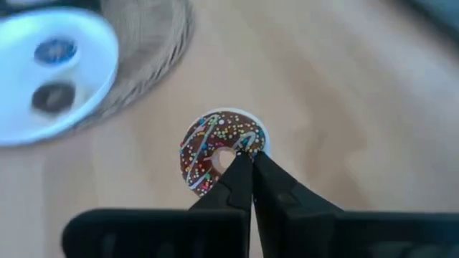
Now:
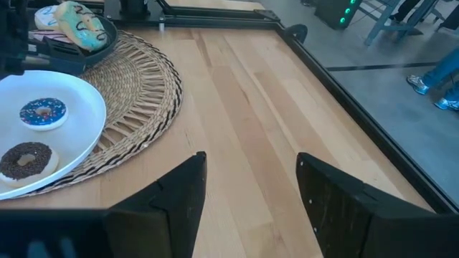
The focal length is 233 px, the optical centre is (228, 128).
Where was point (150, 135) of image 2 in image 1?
[167, 59]
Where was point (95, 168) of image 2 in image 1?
[121, 98]
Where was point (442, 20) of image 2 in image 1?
out of view
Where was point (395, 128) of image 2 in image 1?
hidden
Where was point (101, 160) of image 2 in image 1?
[125, 90]
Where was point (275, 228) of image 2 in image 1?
[317, 129]
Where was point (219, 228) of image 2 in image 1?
hidden
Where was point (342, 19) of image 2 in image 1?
out of view
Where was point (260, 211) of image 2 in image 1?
[299, 116]
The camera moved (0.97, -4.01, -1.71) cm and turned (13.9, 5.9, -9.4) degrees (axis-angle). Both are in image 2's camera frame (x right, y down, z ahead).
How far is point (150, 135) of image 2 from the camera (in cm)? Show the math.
In image 1: (167, 59)
Lens distortion: small
Corrected for the turn = (167, 59) rotated by (-13.9, -5.9, 9.4) degrees = (152, 105)
Disparity in y = 105 − 135 = -30 px
Pixels from centre = 105 − 128 = -23 px
Depth = (focal length × move down − pixels from centre × move ahead) ÷ disparity = (233 × (-4.01) − (-23) × (-1.71)) ÷ (-30) = (-934.33 − 39.33) ÷ (-30) = -973.66 ÷ (-30) = 32.5 cm
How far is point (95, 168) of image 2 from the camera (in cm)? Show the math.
In image 1: (121, 98)
Lens distortion: small
Corrected for the turn = (121, 98) rotated by (-13.9, -5.9, 9.4) degrees = (94, 135)
Disparity in y = 135 − 168 = -33 px
Pixels from centre = 135 − 128 = 7 px
Depth = (focal length × move down − pixels from centre × move ahead) ÷ disparity = (233 × (-4.01) − 7 × (-1.71)) ÷ (-33) = (-934.33 − (-11.97)) ÷ (-33) = -922.36 ÷ (-33) = 28.0 cm
